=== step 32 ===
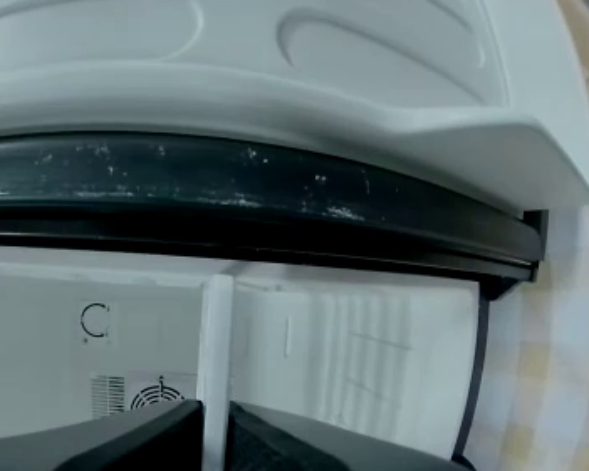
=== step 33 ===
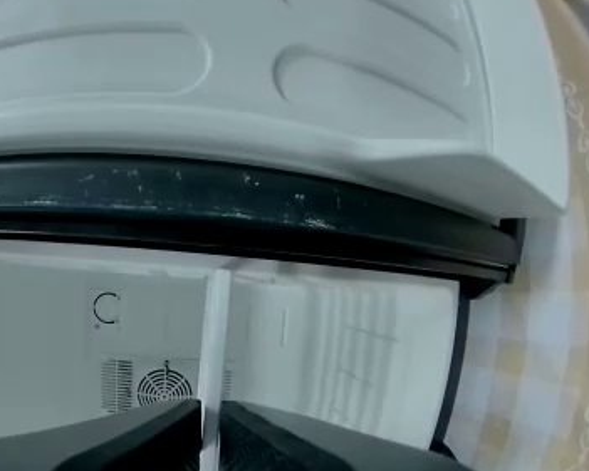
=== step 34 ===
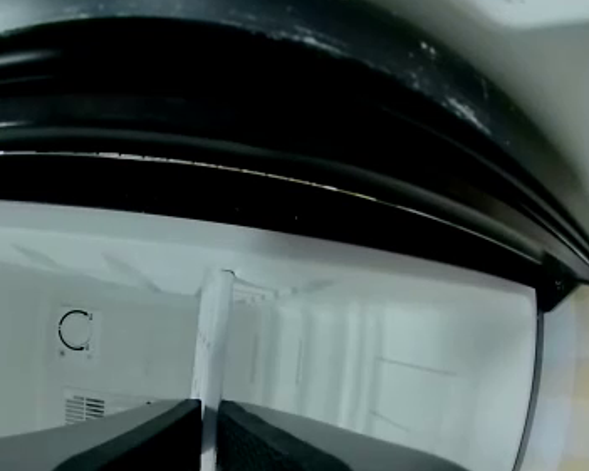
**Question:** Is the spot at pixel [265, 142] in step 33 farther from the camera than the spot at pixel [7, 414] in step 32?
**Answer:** no

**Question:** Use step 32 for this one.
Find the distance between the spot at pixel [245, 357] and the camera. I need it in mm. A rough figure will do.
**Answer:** 342 mm

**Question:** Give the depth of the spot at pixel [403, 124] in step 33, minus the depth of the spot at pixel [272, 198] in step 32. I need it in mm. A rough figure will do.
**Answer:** 72 mm

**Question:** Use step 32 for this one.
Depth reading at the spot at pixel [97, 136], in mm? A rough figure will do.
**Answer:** 64 mm

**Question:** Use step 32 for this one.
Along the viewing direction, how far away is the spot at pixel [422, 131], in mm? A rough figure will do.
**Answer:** 91 mm

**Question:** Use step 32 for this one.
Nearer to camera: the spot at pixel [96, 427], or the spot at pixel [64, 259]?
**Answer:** the spot at pixel [96, 427]

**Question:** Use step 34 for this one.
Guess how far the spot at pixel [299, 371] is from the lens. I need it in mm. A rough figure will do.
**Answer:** 294 mm

